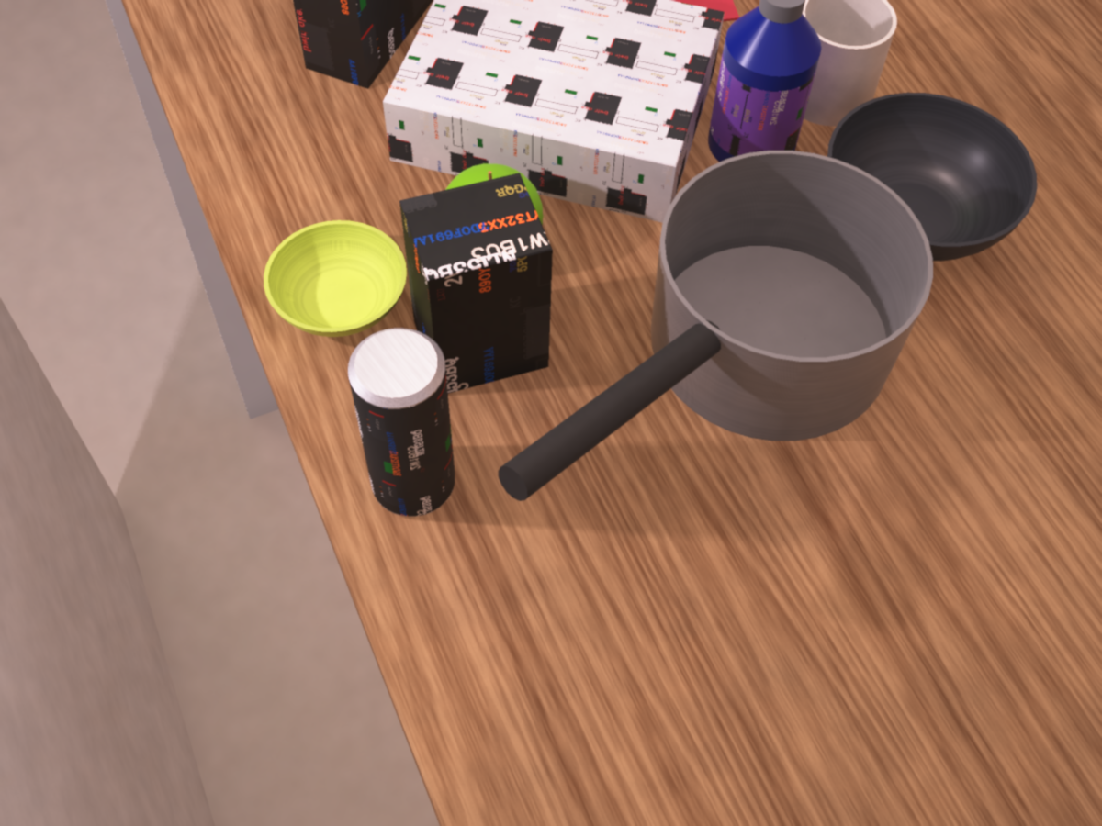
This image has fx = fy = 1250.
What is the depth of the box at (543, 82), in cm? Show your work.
Physical size ≈ 21.9 cm
Edge pixels: (407, 51), (699, 118)
Apparent size = √((699 - 407)² + (118 - 51)²) = 300 px
Depth = focal length · physical size / apparent size = 1250 · 21.9 / 300 = 91.2 cm
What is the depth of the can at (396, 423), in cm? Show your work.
Physical size ≈ 5.1 cm
Edge pixels: (359, 430), (449, 415)
Apparent size = √((449 - 359)² + (430 - 415)²) = 91 px
Depth = focal length · physical size / apparent size = 1250 · 5.1 / 91 = 70.1 cm
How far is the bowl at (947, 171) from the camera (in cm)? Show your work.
Physical size ≈ 14.0 cm
Edge pixels: (874, 98), (1009, 232)
Apparent size = √((1009 - 874)² + (232 - 98)²) = 190 px
Depth = focal length · physical size / apparent size = 1250 · 14.0 / 190 = 92.1 cm
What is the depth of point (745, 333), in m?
0.855
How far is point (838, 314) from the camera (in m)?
0.866
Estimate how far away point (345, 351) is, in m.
0.845
